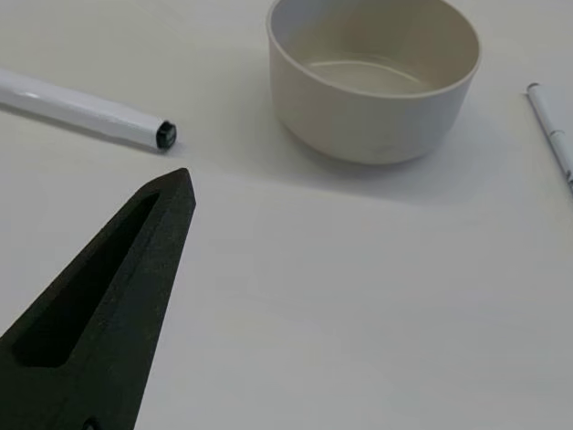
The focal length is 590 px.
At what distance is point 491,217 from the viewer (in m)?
0.28

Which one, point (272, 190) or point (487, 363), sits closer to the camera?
point (487, 363)

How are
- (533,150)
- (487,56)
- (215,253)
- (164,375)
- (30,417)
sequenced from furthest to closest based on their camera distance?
(487,56), (533,150), (215,253), (164,375), (30,417)

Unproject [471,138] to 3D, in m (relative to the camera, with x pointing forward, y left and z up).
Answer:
(0.322, -0.105, 0.043)

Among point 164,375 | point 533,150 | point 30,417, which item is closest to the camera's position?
point 30,417

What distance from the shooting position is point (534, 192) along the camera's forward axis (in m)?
0.29

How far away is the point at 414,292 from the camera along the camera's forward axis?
248mm

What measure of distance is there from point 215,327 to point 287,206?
7.2 cm

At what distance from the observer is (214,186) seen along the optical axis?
286mm

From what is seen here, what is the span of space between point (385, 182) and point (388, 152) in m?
0.02

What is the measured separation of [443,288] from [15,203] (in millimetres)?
190

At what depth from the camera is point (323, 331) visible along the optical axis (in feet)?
0.77

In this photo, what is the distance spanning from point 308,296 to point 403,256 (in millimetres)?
49

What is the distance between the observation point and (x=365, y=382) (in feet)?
0.72

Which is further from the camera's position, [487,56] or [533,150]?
[487,56]

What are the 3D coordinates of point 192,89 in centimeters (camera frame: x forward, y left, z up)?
(33.7, 5.1, 7.0)

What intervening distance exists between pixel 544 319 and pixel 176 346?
0.495ft

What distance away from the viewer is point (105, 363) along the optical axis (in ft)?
0.28

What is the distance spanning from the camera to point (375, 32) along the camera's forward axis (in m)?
0.34

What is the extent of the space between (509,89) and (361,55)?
9.7 cm

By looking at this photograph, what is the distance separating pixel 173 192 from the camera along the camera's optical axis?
0.12m

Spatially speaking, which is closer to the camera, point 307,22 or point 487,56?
point 307,22

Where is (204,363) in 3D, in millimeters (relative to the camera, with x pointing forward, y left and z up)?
(222, 29, -55)
